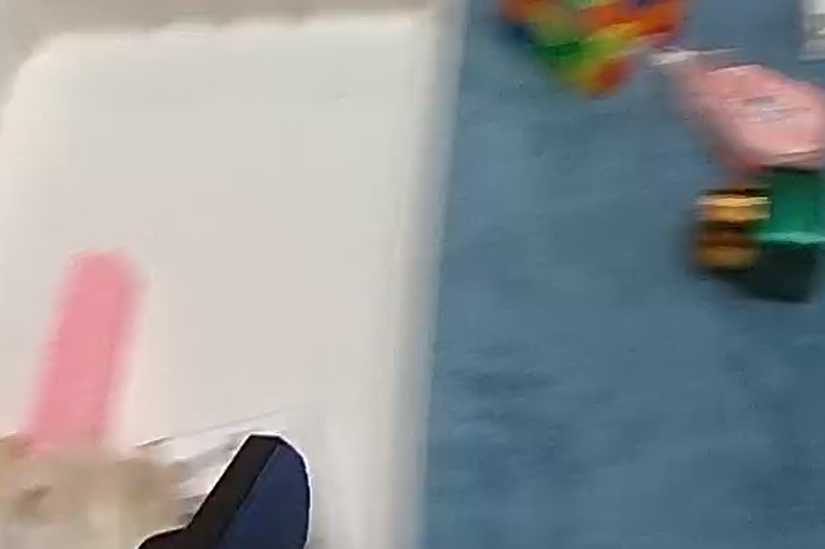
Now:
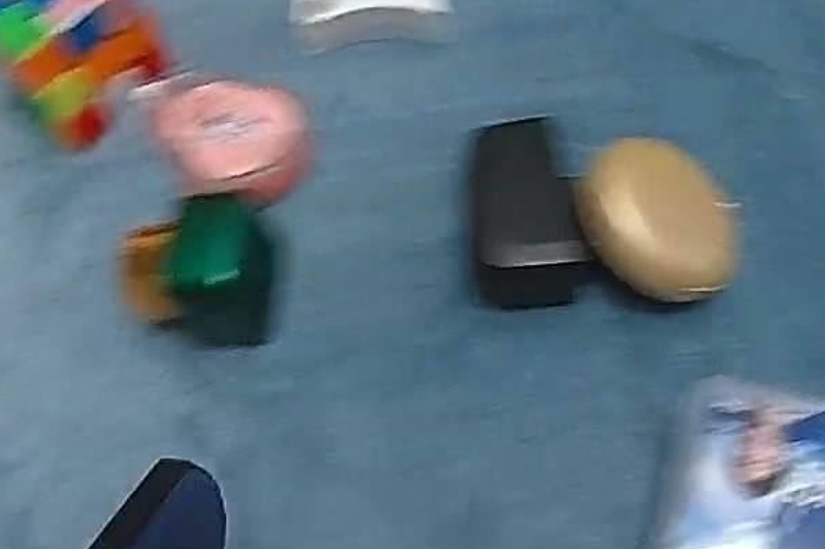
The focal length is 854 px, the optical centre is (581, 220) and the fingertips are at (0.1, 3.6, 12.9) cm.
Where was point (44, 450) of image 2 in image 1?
[579, 370]
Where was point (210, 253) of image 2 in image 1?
[797, 217]
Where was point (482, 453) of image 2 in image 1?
out of view
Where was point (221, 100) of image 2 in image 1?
[759, 82]
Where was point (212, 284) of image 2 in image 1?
[804, 245]
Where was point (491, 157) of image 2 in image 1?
out of view
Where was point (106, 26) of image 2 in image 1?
out of view
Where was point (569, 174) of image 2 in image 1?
out of view
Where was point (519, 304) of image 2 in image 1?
out of view
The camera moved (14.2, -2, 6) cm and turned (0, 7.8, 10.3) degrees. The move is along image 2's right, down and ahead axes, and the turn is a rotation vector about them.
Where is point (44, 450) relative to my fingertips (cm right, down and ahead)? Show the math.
Same point in image 1: (579, 370)
Lens distortion: too large to triangulate
Depth ~ 22.6 cm
Right of the camera ~ -17.1 cm
Down from the camera ~ 7.3 cm
Offset = (right, down, depth) - fingertips = (-17.1, 7.3, 22.6) - (0.1, 3.6, 12.9) = (-17.2, 3.7, 9.7) cm
Between the fingers? no
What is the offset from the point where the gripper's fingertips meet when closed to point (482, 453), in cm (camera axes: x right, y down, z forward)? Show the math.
Same point in image 1: out of view, so can't triangulate
Depth ~ 23.6 cm
Right of the camera ~ -2.8 cm
Down from the camera ~ 6.6 cm
Offset = (right, down, depth) - fingertips = (-2.8, 6.6, 23.6) - (0.1, 3.6, 12.9) = (-2.9, 3.0, 10.7) cm
Between the fingers? no
